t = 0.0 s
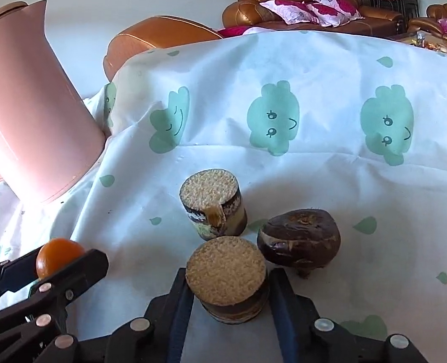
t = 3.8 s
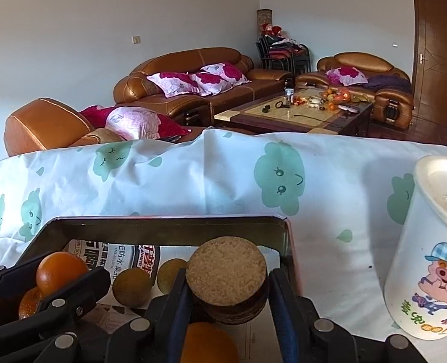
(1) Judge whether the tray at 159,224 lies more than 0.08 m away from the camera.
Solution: Yes
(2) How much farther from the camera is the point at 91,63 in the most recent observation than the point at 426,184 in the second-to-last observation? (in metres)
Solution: 2.022 m
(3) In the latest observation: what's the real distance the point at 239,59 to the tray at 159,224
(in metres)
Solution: 3.640 m
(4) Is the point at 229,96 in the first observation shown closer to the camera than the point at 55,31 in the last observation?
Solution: Yes
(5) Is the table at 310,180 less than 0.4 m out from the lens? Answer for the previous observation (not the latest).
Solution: Yes
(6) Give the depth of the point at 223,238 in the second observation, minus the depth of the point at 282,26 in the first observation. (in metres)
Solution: -1.644 m
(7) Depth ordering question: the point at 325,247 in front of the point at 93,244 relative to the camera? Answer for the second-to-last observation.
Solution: Yes
